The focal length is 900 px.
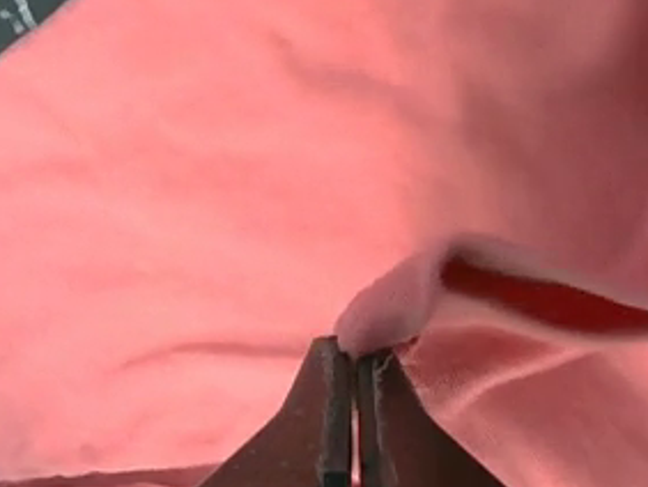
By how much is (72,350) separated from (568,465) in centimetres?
18.2

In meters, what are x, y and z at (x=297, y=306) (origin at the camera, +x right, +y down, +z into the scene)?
(-0.007, 0.016, 0.234)

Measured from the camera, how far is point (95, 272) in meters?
0.282

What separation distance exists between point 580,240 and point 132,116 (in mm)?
119

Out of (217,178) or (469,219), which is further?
(217,178)

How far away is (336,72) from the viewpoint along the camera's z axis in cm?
18.7

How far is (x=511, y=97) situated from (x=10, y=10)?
0.151 meters

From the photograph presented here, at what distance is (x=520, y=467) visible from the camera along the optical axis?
215 mm

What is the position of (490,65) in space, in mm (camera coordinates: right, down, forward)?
(31, -33, 165)

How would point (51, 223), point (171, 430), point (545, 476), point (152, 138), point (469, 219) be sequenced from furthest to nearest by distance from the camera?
point (171, 430)
point (51, 223)
point (152, 138)
point (545, 476)
point (469, 219)

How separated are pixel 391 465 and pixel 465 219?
0.101m

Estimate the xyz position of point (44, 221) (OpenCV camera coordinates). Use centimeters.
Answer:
(-8.7, -0.7, 28.4)

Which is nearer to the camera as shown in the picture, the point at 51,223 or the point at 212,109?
the point at 212,109

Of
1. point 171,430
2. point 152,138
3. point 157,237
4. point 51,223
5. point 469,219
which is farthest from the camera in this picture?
point 171,430

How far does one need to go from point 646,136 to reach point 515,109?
0.95 inches

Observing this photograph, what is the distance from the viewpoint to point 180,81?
215 millimetres

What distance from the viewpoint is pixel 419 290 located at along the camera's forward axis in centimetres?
14.2

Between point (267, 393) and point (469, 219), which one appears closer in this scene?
point (469, 219)

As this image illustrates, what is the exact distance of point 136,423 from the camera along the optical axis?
12.53 inches

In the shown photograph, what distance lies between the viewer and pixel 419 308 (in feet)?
0.462

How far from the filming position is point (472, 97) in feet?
0.560

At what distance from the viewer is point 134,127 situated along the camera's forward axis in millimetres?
234
